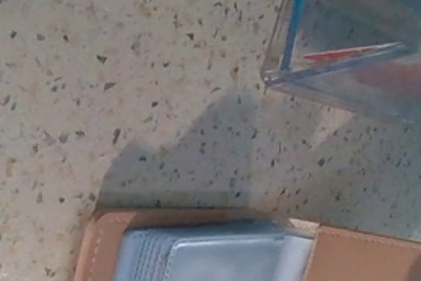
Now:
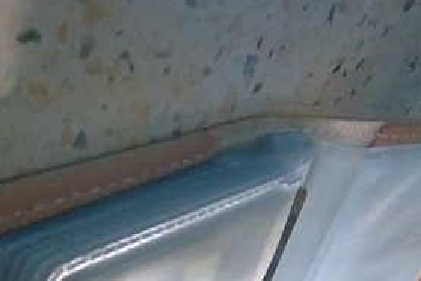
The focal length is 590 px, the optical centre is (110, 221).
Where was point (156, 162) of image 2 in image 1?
[189, 219]
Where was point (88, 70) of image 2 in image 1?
[162, 174]
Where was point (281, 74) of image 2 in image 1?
[249, 190]
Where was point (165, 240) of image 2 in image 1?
[194, 247]
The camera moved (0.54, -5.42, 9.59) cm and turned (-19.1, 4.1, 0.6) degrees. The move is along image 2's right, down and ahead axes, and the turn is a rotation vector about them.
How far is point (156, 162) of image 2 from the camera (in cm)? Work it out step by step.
Same point in image 1: (189, 219)
Lens distortion: small
With the camera's turn undone = (189, 219) rotated by (19.1, -4.1, -0.6) degrees = (148, 14)
Parallax in y = 14 - 162 = -148 px
Pixels from centre = 14 - 221 = -207 px
Depth = (focal length * move down - pixels from centre * move ahead) / parallax = (590 * (-5.42) - (-207) * 9.59) / (-148) = (-3197.8 - (-1985.13)) / (-148) = -1212.67 / (-148) = 8.2 cm
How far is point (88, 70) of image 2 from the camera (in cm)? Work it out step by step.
Same point in image 1: (162, 174)
Lens distortion: small
With the camera's turn undone = (162, 174) rotated by (19.1, -4.1, -0.6) degrees = (120, -37)
Parallax in y = -37 - 70 = -107 px
Pixels from centre = -37 - 221 = -258 px
Depth = (focal length * move down - pixels from centre * move ahead) / parallax = (590 * (-5.42) - (-258) * 9.59) / (-107) = (-3197.8 - (-2474.22)) / (-107) = -723.58 / (-107) = 6.8 cm
